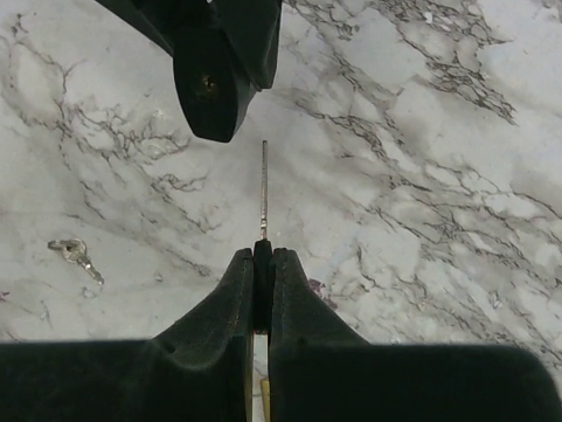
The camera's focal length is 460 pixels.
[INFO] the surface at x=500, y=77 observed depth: 12in.
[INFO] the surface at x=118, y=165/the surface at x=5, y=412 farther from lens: The surface at x=118, y=165.
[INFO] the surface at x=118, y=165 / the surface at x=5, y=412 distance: 11in.
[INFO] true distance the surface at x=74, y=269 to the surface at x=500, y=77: 12in.
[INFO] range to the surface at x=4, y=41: 12in.
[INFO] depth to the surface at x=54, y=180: 12in.
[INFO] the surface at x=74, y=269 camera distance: 11in.
